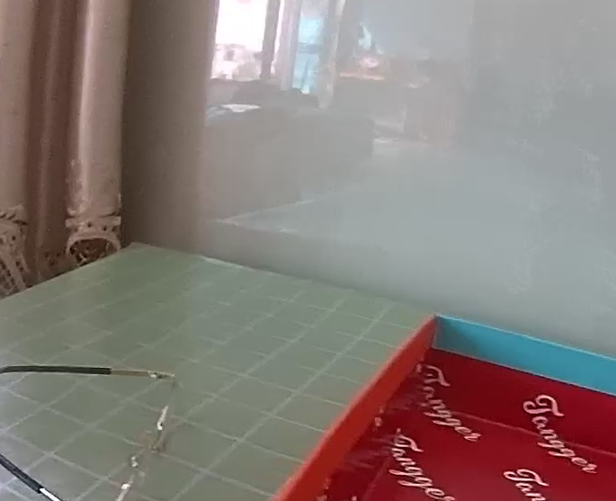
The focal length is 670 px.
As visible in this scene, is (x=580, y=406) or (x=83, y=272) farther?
(x=83, y=272)

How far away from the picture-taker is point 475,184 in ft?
1.905

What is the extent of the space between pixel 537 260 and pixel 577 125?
0.408 feet

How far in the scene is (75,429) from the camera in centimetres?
33.5

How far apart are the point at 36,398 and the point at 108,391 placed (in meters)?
0.044

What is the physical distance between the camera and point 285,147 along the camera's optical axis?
2.160 ft

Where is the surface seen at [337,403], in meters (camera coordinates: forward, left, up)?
(0.393, -0.017, -0.091)

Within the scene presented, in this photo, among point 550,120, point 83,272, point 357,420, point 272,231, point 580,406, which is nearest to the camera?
point 357,420

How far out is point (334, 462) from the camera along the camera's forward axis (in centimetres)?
25.2

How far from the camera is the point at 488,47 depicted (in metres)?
0.554

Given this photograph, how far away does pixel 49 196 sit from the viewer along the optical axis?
2.258 ft

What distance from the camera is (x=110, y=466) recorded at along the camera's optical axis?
308mm

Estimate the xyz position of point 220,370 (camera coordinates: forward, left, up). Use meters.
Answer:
(0.420, 0.056, -0.074)

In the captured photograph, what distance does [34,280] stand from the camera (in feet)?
2.264

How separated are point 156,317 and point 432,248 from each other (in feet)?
0.844

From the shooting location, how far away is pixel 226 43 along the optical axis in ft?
2.191

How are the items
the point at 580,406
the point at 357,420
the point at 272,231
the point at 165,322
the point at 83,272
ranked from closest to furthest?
the point at 357,420 → the point at 580,406 → the point at 165,322 → the point at 83,272 → the point at 272,231

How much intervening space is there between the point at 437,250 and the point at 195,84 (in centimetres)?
30.8

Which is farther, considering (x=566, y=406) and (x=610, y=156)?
(x=610, y=156)

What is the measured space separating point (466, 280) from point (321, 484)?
1.279 ft

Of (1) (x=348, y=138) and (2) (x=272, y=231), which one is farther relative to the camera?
(2) (x=272, y=231)

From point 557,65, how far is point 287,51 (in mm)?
254

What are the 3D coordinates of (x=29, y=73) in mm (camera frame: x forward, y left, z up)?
(635, 286, 190)
